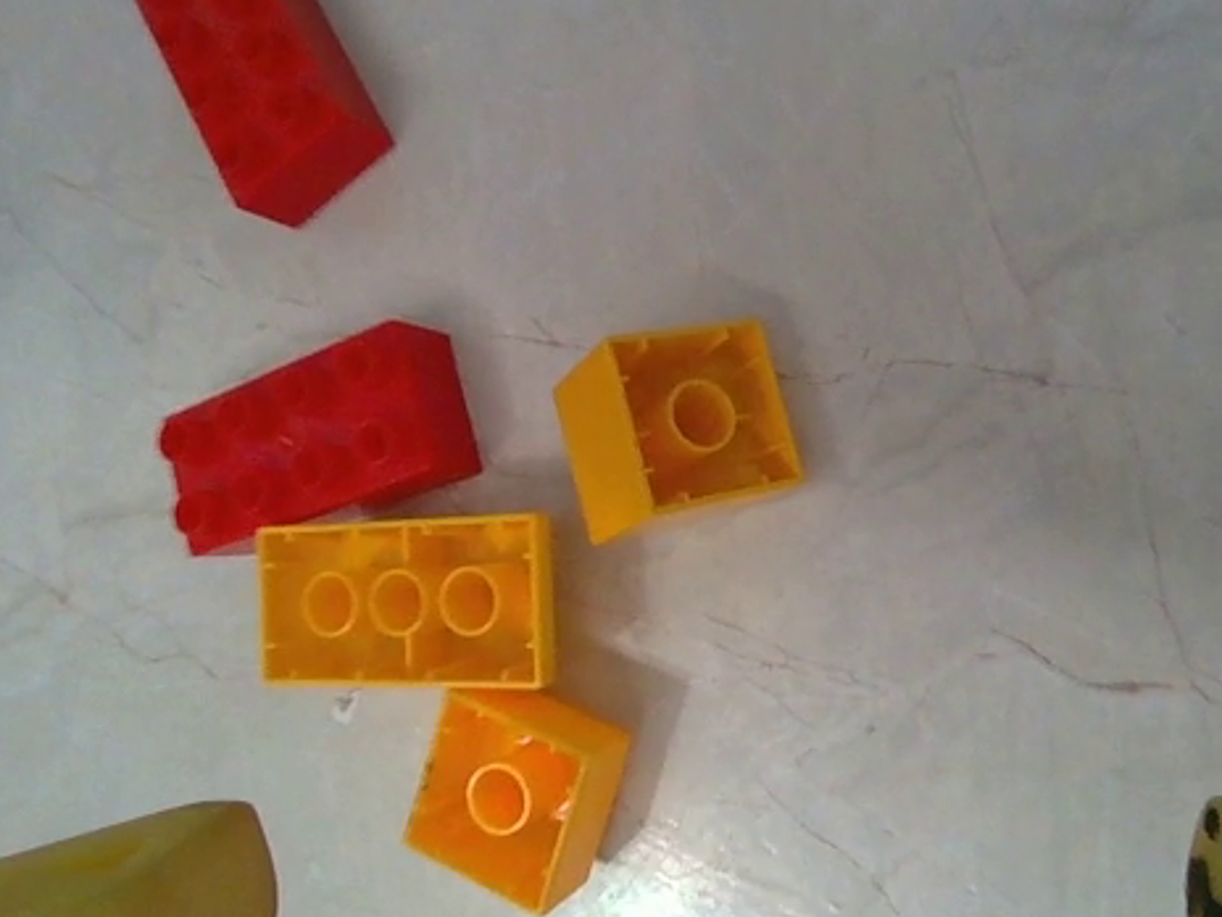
Question: The red lego at x=288, y=119 sits toward which compass direction, east or west, if this photo was taken with the camera level and looking north? Format: JSON
Answer: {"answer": "west"}

Question: If the red lego at x=288, y=119 and the orange lego at x=522, y=770 traded places in a tray, with the red lego at x=288, y=119 moving to where the orange lego at x=522, y=770 is, which way in the image would the red lego at x=288, y=119 move, right or left? Format: JSON
Answer: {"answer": "right"}

Question: If the picture loses rows of pixels from its top, does the red lego at x=288, y=119 outlast the orange lego at x=522, y=770? Format: JSON
Answer: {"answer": "no"}

